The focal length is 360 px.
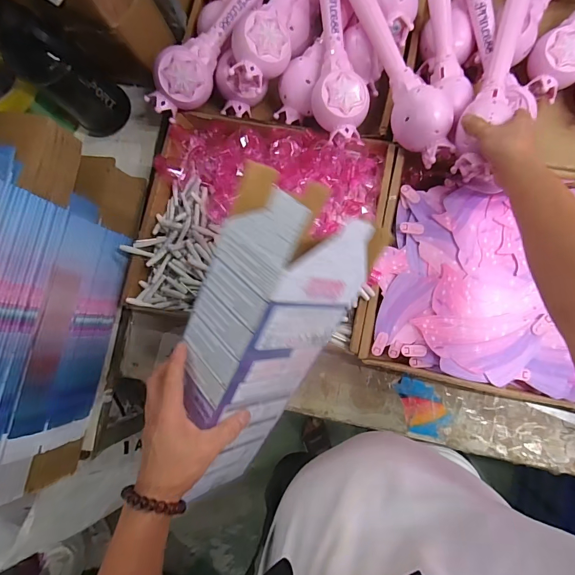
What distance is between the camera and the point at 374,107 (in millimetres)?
598

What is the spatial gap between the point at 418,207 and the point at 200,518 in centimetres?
128.0

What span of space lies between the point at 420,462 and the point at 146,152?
0.66 m

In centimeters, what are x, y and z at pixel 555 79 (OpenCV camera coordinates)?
(42.5, -32.9, 52.0)

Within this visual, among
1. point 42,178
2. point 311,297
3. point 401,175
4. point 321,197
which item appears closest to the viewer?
point 311,297

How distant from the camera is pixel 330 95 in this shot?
1.717ft

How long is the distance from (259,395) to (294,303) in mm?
128

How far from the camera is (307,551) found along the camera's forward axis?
0.967 ft

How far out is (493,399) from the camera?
53.3 cm

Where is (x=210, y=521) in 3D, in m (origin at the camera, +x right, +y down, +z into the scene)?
(-0.253, 0.801, 1.296)

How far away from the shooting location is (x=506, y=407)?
528 mm

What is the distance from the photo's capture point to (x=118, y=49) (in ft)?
2.24

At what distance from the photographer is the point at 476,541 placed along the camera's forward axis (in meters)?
0.23

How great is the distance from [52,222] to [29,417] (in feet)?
0.87

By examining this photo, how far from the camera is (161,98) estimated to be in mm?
594

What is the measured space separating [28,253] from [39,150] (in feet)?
0.42

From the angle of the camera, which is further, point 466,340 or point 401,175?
point 401,175

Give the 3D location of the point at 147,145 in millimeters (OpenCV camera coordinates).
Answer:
(-250, -261, 689)

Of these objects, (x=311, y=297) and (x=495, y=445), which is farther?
(x=495, y=445)

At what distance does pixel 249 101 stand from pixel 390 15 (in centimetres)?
26.0

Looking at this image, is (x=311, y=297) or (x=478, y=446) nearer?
(x=311, y=297)

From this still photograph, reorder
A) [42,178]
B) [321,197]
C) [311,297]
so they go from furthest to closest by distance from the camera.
1. [42,178]
2. [321,197]
3. [311,297]

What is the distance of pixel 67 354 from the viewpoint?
57.6cm
